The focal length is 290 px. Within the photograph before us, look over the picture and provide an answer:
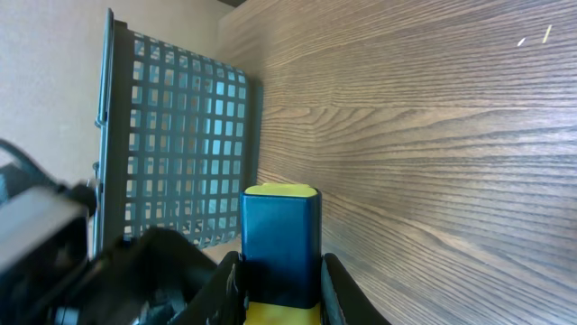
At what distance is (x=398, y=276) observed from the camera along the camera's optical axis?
1.065 ft

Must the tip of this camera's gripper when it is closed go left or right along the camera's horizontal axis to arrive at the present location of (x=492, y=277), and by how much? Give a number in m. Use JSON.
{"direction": "right", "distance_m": 0.178}

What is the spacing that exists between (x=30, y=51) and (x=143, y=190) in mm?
474

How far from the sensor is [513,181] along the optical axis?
0.24m

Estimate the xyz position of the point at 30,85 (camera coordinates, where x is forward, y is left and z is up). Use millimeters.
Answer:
(642, 567, 168)

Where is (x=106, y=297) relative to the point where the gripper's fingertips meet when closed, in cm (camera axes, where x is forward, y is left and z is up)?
(5.8, 9.4, -3.7)

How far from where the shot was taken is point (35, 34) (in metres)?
0.64

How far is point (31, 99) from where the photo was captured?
645 millimetres

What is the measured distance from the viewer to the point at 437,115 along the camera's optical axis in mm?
295

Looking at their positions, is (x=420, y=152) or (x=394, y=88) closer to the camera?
(x=420, y=152)

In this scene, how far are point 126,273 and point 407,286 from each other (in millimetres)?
277

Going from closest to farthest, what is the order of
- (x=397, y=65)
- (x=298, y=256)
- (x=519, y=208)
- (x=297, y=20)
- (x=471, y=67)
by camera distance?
(x=298, y=256) < (x=519, y=208) < (x=471, y=67) < (x=397, y=65) < (x=297, y=20)

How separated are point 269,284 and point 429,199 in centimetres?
26.1

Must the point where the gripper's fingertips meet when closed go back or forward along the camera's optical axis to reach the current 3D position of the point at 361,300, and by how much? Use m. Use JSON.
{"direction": "back", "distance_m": 0.032}

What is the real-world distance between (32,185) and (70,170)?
701 mm

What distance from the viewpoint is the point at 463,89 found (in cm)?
27.4

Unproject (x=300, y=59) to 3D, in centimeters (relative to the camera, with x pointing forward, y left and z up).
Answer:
(49.5, -2.5, 17.2)

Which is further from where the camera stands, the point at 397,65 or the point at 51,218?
the point at 397,65

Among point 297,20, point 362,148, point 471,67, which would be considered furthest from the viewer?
point 297,20

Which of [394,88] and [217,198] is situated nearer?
[394,88]

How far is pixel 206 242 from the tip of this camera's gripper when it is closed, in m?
0.48

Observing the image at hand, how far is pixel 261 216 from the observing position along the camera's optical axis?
0.280 feet

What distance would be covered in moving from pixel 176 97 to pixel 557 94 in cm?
47.0

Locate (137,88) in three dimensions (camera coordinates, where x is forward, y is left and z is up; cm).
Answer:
(44.3, 22.6, 11.0)

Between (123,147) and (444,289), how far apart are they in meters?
0.45

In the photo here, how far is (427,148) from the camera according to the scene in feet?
0.99

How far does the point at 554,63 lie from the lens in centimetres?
22.1
